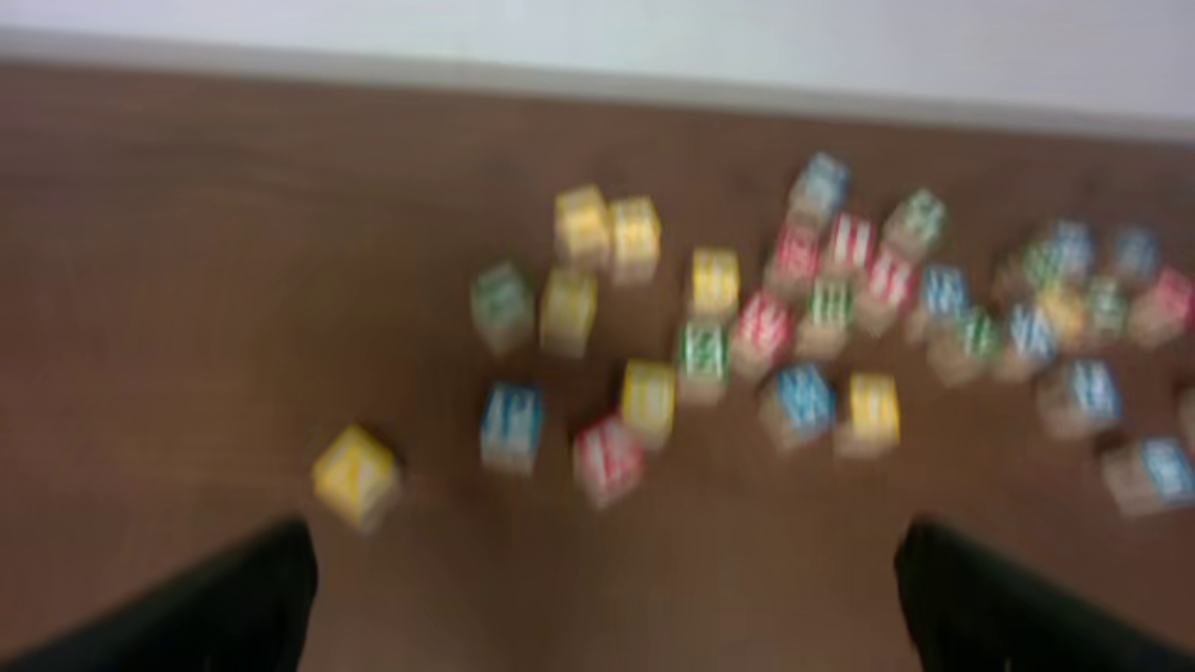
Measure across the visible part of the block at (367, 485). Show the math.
Physical span ≈ 4.5 cm
Opposite edges: (327, 452), (390, 504)
Apparent span = √((390 - 327)² + (504 - 452)²) = 82 px
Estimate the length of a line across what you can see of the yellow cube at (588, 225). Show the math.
Physical span ≈ 3.5 cm
Opposite edges: (557, 225), (609, 225)
Apparent span = 609 - 557 = 52 px
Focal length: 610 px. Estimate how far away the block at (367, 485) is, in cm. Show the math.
Distance from the camera = focal length × physical span / apparent span = 610 × 4.5 / 82 = 33.5 cm
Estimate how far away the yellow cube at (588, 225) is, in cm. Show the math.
Distance from the camera = focal length × physical span / apparent span = 610 × 3.5 / 52 = 41.1 cm
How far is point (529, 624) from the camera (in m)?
0.321
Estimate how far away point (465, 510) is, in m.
0.343
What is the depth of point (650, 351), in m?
0.404
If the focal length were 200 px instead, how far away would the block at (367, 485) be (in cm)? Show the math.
Distance from the camera = focal length × physical span / apparent span = 200 × 4.5 / 82 = 11.0 cm
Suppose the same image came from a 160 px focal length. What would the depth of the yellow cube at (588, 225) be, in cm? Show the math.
Distance from the camera = focal length × physical span / apparent span = 160 × 3.5 / 52 = 10.8 cm
